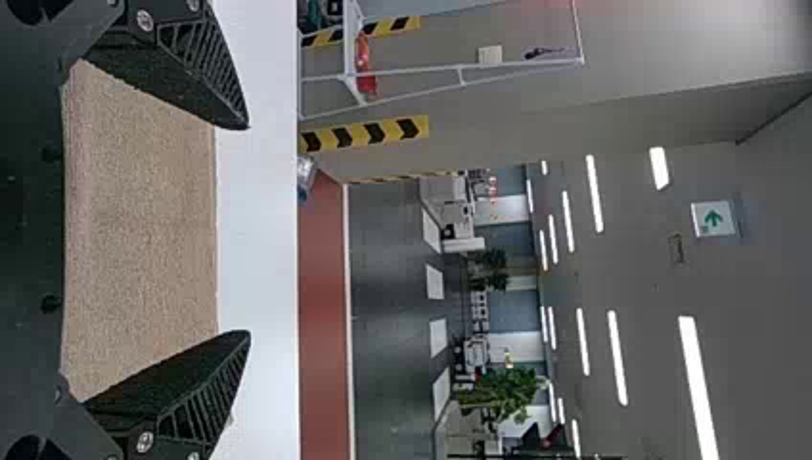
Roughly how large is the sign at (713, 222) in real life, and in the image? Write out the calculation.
Actual span ≈ 24.0 cm
Edge pixels: (712, 201), (715, 237)
Span in the image = √((715 - 712)² + (237 - 201)²) = 36 px
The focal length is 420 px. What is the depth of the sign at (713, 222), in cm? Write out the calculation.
Distance from the camera = focal length · actual span / span in the image = 420 · 24.0 / 36 = 280.0 cm
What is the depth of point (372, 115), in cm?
230.8
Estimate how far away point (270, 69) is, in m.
0.569
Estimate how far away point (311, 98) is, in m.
2.368
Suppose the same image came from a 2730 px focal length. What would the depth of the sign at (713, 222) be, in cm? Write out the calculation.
Distance from the camera = focal length · actual span / span in the image = 2730 · 24.0 / 36 = 1820.0 cm
